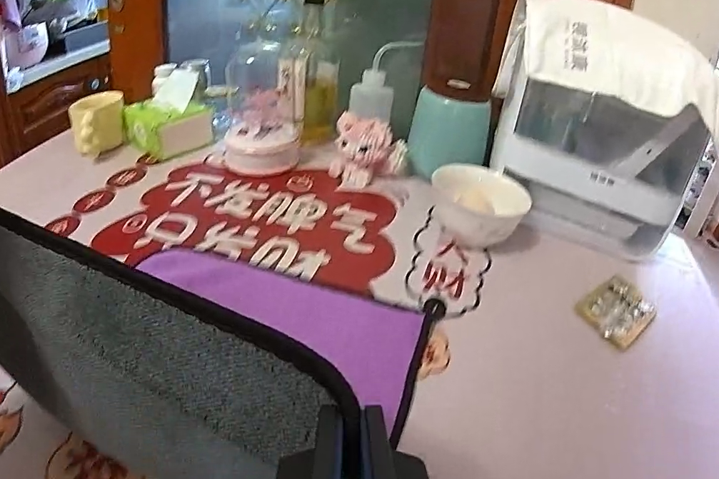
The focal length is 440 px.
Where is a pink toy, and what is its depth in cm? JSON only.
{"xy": [368, 152], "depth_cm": 53.9}
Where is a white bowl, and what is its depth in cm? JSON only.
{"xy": [460, 184], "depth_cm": 48.8}
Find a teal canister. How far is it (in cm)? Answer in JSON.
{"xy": [448, 129], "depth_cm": 53.1}
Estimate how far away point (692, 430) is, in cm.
30.7
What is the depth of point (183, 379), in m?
0.15
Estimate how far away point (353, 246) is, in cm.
45.9
